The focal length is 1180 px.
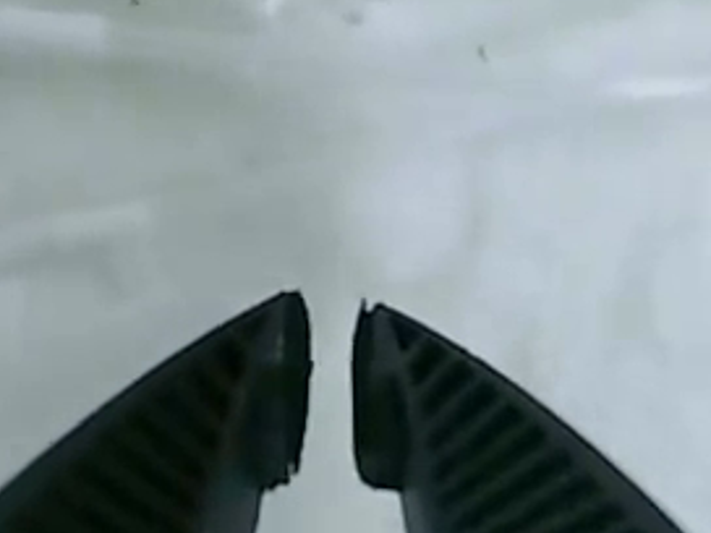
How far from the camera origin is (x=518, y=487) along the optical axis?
10.7cm

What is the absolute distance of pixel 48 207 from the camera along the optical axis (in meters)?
0.156

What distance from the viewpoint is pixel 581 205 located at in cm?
16.6

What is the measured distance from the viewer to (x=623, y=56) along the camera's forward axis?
0.519 feet

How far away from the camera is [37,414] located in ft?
0.535

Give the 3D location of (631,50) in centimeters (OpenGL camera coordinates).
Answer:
(3.8, 2.9, -15.8)

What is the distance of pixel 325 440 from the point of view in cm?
16.8

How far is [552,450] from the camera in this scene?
4.43 inches

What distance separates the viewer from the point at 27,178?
15.4 centimetres

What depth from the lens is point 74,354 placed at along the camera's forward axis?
164 millimetres
